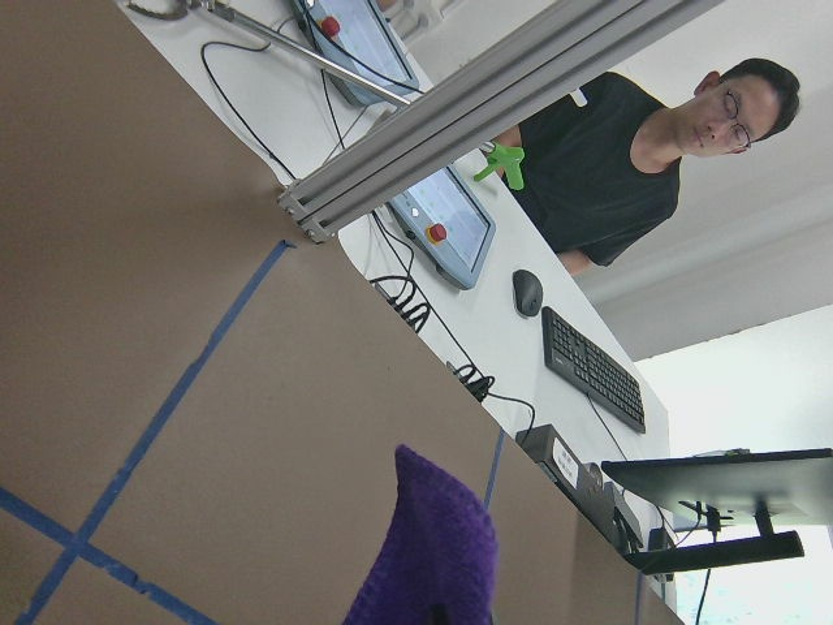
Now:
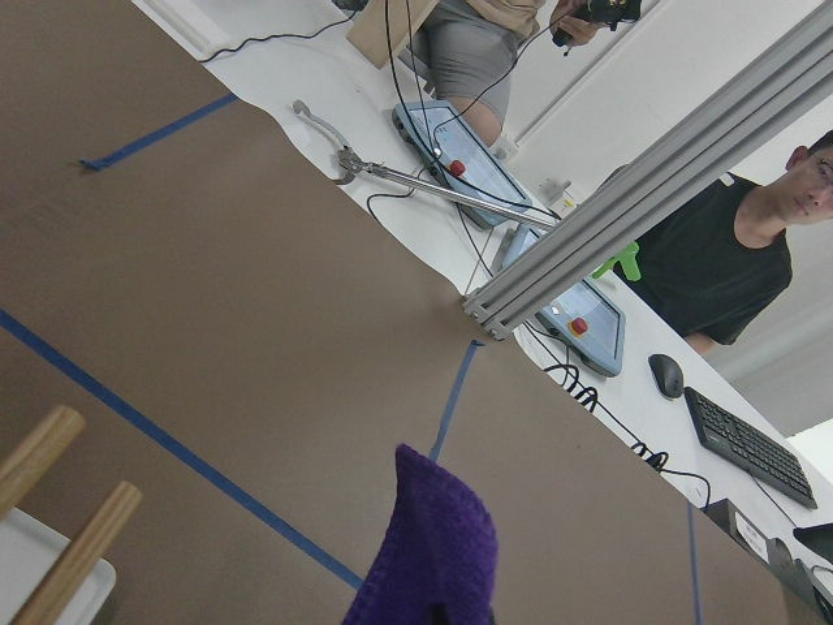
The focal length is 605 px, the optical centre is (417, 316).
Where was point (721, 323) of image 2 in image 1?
[602, 244]
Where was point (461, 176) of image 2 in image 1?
[335, 38]
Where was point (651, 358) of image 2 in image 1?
[515, 273]
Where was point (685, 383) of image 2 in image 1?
[544, 302]
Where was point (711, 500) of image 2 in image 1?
[535, 425]
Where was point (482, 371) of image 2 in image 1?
[286, 277]
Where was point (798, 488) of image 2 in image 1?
[632, 414]
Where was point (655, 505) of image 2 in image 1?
[462, 432]
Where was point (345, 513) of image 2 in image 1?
[40, 439]
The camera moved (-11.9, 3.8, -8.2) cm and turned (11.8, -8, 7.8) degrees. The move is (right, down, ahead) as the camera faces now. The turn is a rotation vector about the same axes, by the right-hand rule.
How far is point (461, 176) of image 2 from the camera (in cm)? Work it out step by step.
Match in image 1: (335, 38)
Lens distortion: small
Without the rotation = (335, 38) rotated by (-11.8, 8, -7.8) degrees = (397, 187)
Disparity in x = 397 - 461 = -64 px
Pixels from centre = 397 - 417 = -20 px
Depth = (focal length × move right - pixels from centre × move ahead) / disparity = (605 × (-11.9) - (-20) × (-8.2)) / (-64) = (-7199.5 - 164) / (-64) = -7363.5 / (-64) = 115.1 cm
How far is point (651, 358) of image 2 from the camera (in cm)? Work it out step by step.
Match in image 1: (515, 273)
Lens distortion: small
Without the rotation = (515, 273) rotated by (-11.8, 8, -7.8) degrees = (607, 379)
Disparity in x = 607 - 651 = -44 px
Pixels from centre = 607 - 417 = 190 px
Depth = (focal length × move right - pixels from centre × move ahead) / disparity = (605 × (-11.9) - 190 × (-8.2)) / (-44) = (-7199.5 - (-1558)) / (-44) = -5641.5 / (-44) = 128.2 cm
